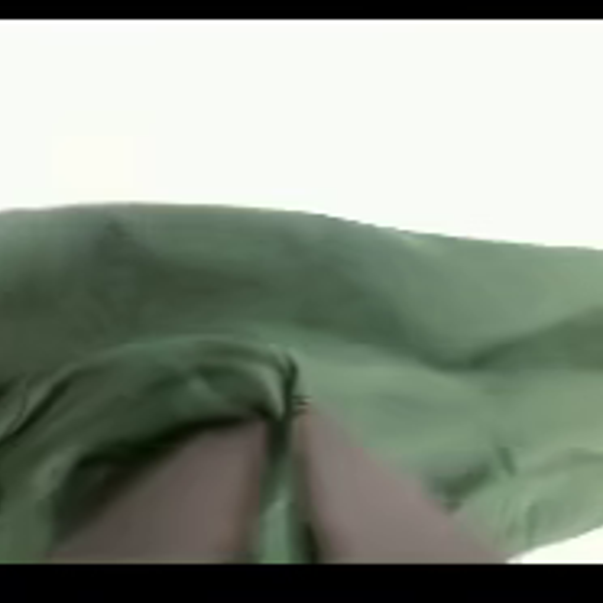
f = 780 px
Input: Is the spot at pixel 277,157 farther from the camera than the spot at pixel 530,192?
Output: no
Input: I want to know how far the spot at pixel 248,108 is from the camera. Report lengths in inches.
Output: 9.0 inches
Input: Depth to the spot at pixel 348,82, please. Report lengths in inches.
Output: 9.9 inches
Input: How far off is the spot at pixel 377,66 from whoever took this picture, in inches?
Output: 10.2 inches
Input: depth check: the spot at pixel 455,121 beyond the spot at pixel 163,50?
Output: yes
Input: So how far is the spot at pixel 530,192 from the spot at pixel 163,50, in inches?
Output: 7.4 inches
